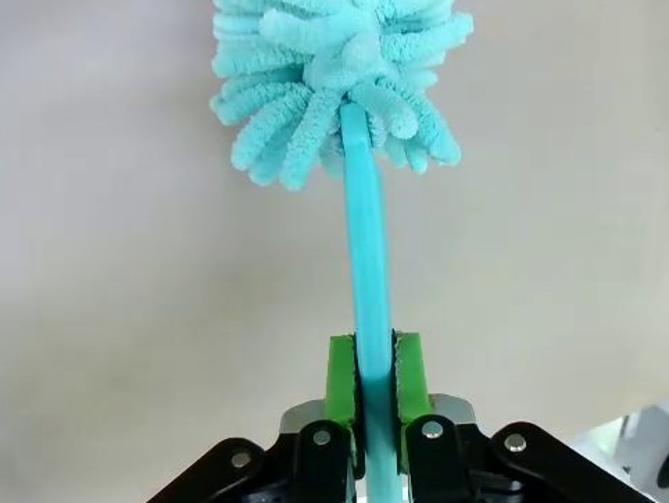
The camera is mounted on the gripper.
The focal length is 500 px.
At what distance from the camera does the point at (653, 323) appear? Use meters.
0.376 meters or so.
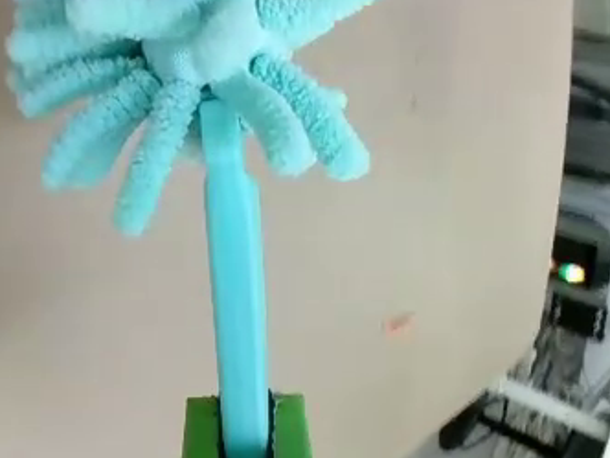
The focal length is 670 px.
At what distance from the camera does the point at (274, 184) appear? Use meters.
0.313 meters or so.
